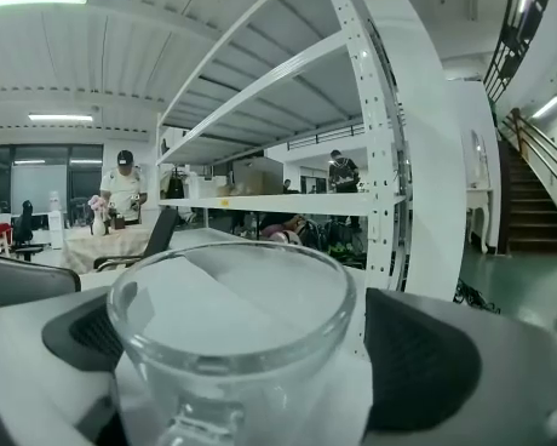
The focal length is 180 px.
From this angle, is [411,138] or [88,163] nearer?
[411,138]

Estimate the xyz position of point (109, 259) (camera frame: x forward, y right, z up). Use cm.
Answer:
(86.3, -104.8, -27.1)

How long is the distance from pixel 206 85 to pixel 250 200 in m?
1.02

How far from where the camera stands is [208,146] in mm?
1192

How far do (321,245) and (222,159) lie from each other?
1.35m

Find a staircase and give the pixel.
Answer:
(538, 198)

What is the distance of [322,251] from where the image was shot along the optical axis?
1948 millimetres

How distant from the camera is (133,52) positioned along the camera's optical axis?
1178 millimetres

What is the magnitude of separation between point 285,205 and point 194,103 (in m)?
1.34

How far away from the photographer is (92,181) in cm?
299.0

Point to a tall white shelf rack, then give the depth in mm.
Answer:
(380,137), 335 mm

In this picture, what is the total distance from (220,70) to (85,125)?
449.6 cm

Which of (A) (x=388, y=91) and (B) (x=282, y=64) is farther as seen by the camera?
(A) (x=388, y=91)

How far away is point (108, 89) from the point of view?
1615 mm

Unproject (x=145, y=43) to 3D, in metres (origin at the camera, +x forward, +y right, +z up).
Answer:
(1.113, -1.401, 2.002)

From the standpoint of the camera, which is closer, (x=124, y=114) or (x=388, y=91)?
(x=388, y=91)

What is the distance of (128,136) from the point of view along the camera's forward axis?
10.921 ft

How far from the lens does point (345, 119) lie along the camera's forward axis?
886 millimetres

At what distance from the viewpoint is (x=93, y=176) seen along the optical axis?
2993 millimetres
